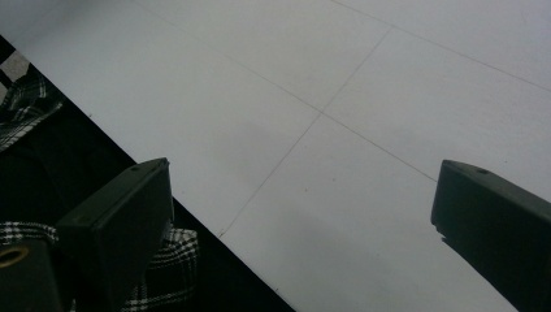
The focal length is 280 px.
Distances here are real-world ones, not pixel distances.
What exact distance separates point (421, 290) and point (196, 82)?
208 mm

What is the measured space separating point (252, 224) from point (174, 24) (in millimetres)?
198

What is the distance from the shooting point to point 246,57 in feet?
0.750

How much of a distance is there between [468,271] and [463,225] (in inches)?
3.79

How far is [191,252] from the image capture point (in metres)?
0.180

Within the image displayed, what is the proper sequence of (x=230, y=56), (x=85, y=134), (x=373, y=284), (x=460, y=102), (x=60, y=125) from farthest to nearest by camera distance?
(x=60, y=125) > (x=85, y=134) > (x=230, y=56) > (x=460, y=102) > (x=373, y=284)

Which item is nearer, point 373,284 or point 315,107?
point 373,284

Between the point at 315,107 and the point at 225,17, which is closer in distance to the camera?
the point at 315,107

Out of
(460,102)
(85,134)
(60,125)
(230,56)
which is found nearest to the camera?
(460,102)

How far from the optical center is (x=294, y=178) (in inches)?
7.27

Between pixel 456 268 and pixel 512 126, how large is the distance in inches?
3.78

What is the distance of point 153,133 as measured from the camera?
0.216 metres

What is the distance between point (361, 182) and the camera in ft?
0.580

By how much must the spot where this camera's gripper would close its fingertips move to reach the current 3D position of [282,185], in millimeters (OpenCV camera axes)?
(-4, 13, 72)

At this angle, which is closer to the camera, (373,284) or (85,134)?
(373,284)

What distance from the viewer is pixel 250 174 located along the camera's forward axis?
191 mm

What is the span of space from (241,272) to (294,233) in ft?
0.134

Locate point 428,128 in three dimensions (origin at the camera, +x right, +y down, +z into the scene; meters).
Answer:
(0.099, -0.018, 0.183)

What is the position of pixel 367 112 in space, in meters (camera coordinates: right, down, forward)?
(0.063, -0.030, 0.194)

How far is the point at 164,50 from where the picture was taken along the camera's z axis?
0.247m

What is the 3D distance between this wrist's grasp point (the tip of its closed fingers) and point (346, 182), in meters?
0.076

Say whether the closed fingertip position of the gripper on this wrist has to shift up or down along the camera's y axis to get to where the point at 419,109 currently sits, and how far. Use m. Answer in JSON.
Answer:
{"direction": "up", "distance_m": 0.037}

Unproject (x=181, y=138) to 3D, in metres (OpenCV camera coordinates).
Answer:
(-0.070, -0.013, 0.210)

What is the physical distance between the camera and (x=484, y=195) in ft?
0.239

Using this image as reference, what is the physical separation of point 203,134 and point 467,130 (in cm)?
17.7

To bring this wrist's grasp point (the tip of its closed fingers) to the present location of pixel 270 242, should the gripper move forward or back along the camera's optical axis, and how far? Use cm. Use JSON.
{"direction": "forward", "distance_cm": 6.0}

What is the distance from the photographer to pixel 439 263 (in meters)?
0.154
